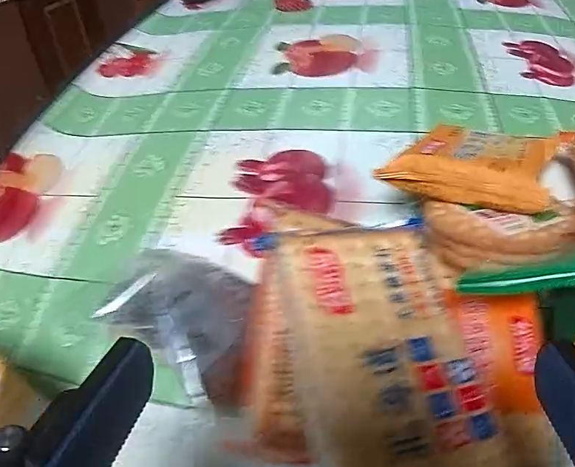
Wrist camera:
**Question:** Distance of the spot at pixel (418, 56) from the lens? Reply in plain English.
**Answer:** The distance from the camera to the spot at pixel (418, 56) comes out to 0.359 metres.

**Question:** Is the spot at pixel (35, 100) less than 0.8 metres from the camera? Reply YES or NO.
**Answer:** NO

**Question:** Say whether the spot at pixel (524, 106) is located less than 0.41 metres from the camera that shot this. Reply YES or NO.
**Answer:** YES

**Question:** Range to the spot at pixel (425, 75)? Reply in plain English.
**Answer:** From the viewpoint of this photo, the spot at pixel (425, 75) is 0.335 metres away.

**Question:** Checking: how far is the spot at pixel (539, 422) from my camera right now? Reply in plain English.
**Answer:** Looking through the camera, the spot at pixel (539, 422) is about 0.134 metres away.

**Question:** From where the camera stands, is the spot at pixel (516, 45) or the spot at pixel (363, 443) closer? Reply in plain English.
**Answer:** The spot at pixel (516, 45) and the spot at pixel (363, 443) differ in depth, and the closer of them is the spot at pixel (363, 443).

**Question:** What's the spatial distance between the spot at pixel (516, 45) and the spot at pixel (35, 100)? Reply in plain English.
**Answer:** The vector from the spot at pixel (516, 45) to the spot at pixel (35, 100) has a length of 1.436 metres.

